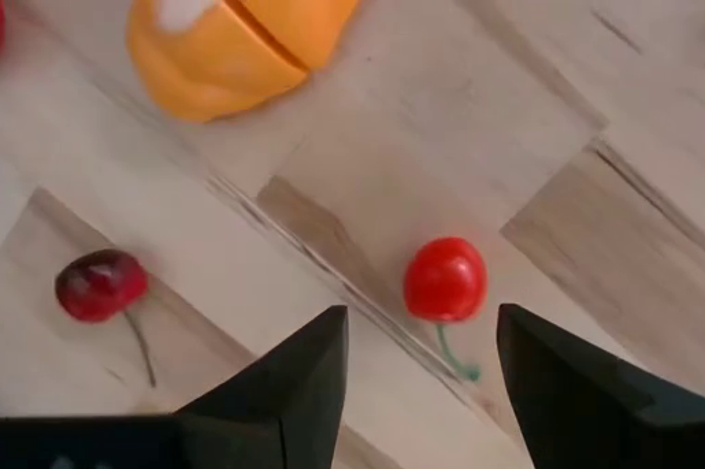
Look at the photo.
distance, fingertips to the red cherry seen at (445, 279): 1.6 centimeters
